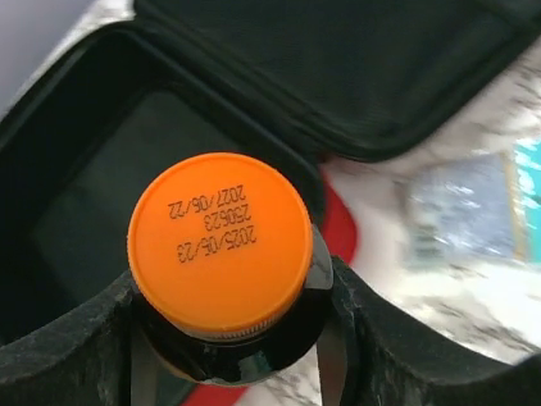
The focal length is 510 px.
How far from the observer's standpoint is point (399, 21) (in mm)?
324

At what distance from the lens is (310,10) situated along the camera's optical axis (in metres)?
0.334

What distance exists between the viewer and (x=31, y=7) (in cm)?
51.1

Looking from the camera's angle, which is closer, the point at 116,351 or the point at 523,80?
the point at 116,351

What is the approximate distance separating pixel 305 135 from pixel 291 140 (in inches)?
0.44

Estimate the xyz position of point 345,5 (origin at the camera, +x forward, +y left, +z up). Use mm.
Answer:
(336, -50, 132)

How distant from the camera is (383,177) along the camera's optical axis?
1.162 feet

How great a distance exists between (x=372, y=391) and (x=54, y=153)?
0.399 metres

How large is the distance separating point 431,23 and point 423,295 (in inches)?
6.81

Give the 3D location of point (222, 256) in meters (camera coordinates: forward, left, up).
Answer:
(0.085, 0.008, -0.009)

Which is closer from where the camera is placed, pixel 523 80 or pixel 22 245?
pixel 523 80

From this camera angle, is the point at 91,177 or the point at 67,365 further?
the point at 91,177

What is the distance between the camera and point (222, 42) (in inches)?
12.57

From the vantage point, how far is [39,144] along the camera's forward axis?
40.1 cm

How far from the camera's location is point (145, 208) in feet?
0.292

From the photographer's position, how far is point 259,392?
33.8 centimetres

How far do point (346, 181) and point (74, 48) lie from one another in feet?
0.745

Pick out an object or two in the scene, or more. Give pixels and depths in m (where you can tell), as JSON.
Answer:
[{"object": "clear packet", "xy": [480, 205]}, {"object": "orange cap", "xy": [221, 243], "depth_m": 0.086}]
